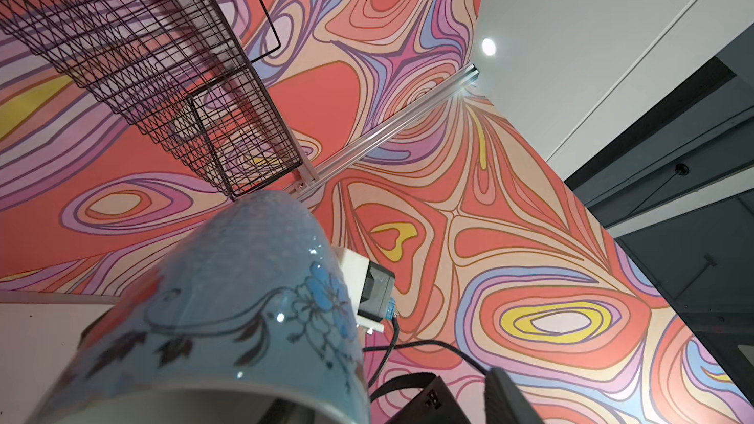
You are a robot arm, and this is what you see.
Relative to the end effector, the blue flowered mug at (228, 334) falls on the left.
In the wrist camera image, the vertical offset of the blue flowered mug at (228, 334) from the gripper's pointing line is 27mm up.
